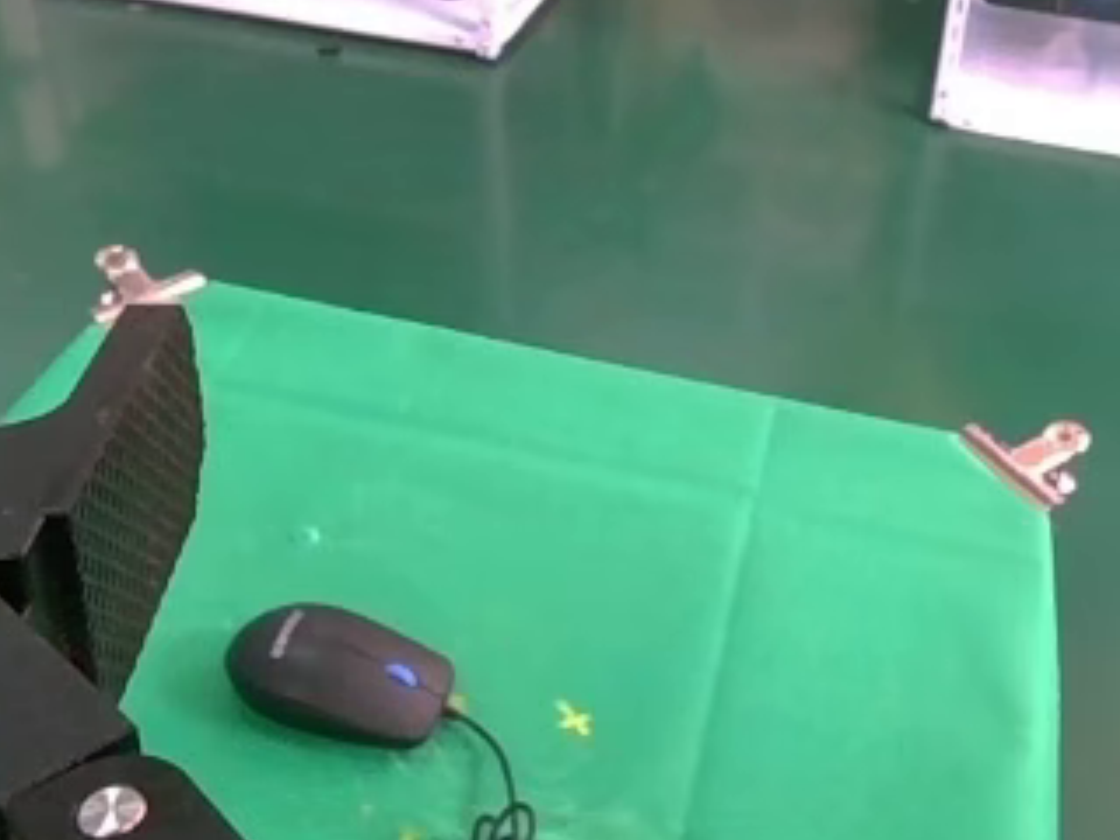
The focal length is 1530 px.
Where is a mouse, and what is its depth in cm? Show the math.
Location: (330, 673)
Endpoints: (235, 641), (441, 710)
Size in the image = √((441 − 235)² + (710 − 641)²) = 217 px
Actual size ≈ 9.9 cm
Depth = focal length × actual size / size in the image = 1530 × 9.9 / 217 = 69.8 cm
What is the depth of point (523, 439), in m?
0.861
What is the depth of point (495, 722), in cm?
70.0
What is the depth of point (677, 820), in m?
0.661
